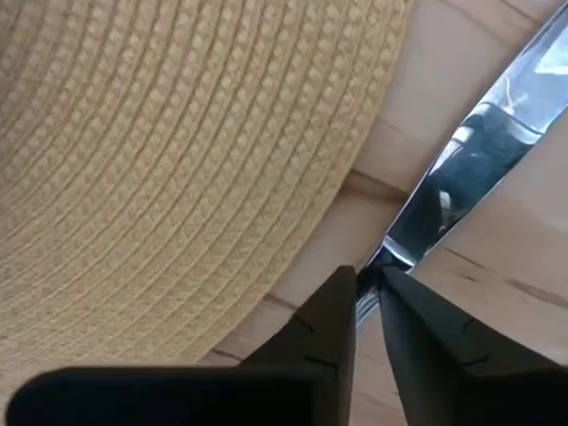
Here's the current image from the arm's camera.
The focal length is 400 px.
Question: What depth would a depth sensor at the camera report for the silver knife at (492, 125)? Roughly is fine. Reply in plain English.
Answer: Close to 10 cm.

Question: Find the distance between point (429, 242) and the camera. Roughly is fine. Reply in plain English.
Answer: 11 cm.

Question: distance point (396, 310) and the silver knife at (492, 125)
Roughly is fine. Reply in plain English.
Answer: Roughly 6 cm.

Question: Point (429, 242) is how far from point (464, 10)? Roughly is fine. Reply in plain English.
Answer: The distance is about 6 cm.

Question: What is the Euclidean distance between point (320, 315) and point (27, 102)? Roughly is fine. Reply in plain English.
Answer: Roughly 9 cm in a straight line.

